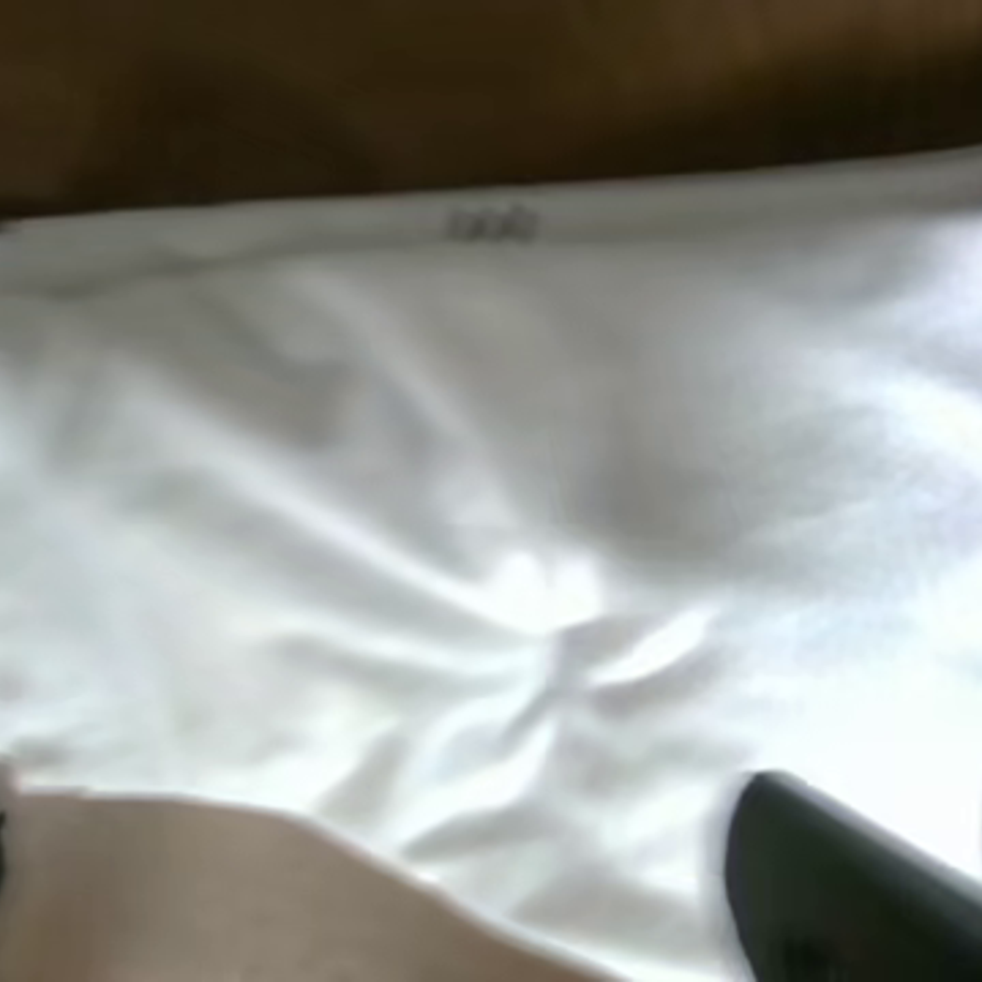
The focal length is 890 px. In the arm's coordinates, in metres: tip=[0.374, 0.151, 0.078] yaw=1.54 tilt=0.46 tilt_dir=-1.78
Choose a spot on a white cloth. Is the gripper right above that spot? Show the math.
White cloth: at (429, 519)
Where the gripper would land: (559, 543)
Error right in the image ≈ -0.026 m
Error up in the image ≈ 0.000 m
Image right, in the arm's axes = (cos(yaw), sin(yaw)) = (cos(1.54), sin(1.54)) = (0.031, 1.000)
Image up, in the arm's axes = (-sin(yaw), cos(yaw)) = (-1.000, 0.031)
Move = error right * image right + error up * image up = -0.026 * (0.031, 1.000) + 0.000 * (-1.000, 0.031) = (-0.001, -0.026) m
Goal = tip + move = (0.374, 0.151) + (-0.001, -0.026) = (0.373, 0.125) m
Distance to move = sqrt((-0.001)^2 + (-0.026)^2) = 0.026 m
Lined up (within 0.02 m)? 0.026 >= 0.02, so no
